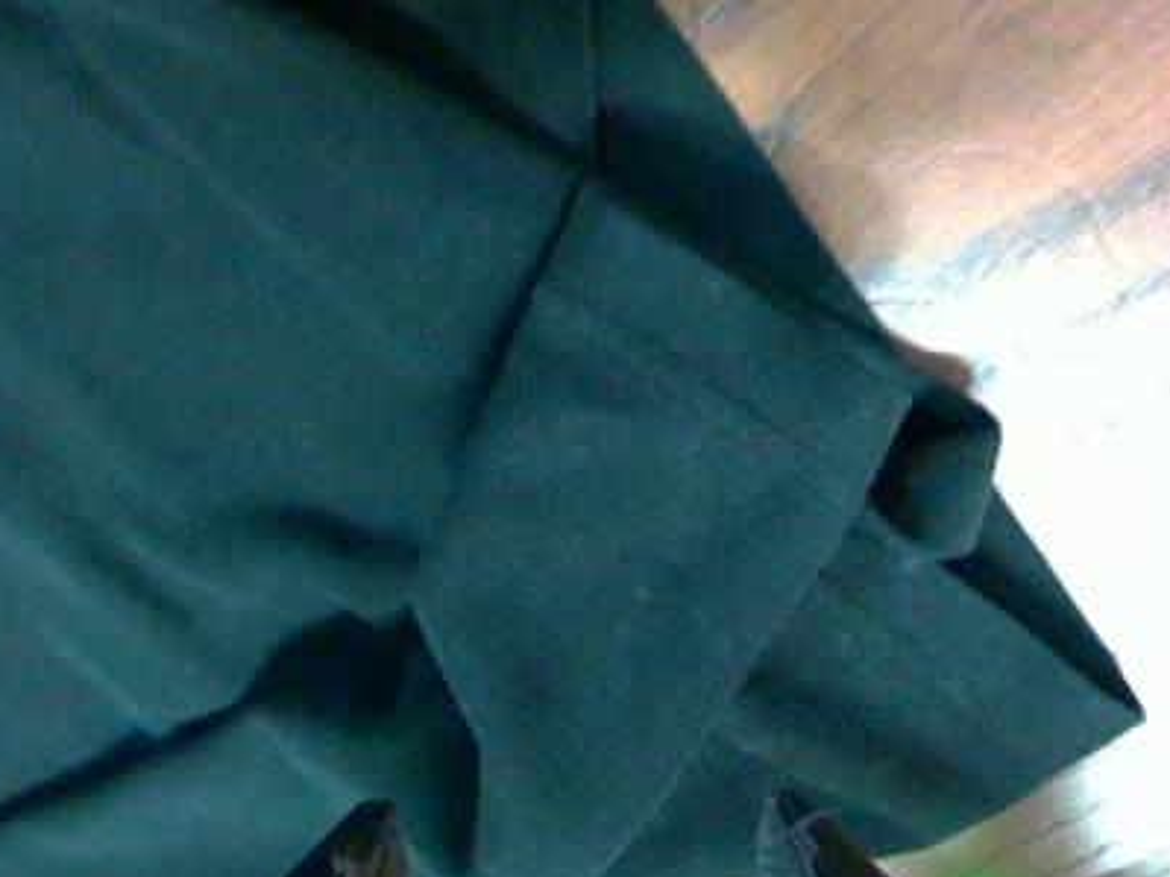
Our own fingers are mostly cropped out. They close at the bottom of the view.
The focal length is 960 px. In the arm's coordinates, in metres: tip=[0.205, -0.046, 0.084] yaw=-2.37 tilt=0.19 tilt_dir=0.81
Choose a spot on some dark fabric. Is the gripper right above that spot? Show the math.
Dark fabric: at (306, 444)
Going straight down, the gripper lands at: (669, 508)
Error right in the image ≈ -0.075 m
Error up in the image ≈ 0.005 m
Image right, in the arm's axes = (cos(yaw), sin(yaw)) = (cos(-2.37), sin(-2.37)) = (-0.717, -0.697)
Image up, in the arm's axes = (-sin(yaw), cos(yaw)) = (0.697, -0.717)
Move = error right × image right + error up × image up = -0.075 × (-0.717, -0.697) + 0.005 × (0.697, -0.717) = (0.057, 0.049) m
Goal = tip + move = (0.205, -0.046) + (0.057, 0.049) = (0.262, 0.003) m
Distance to move = √(0.057² + 0.049²) = 0.075 m
Lined up (within 0.02 m)? 0.075 ≥ 0.02, so no
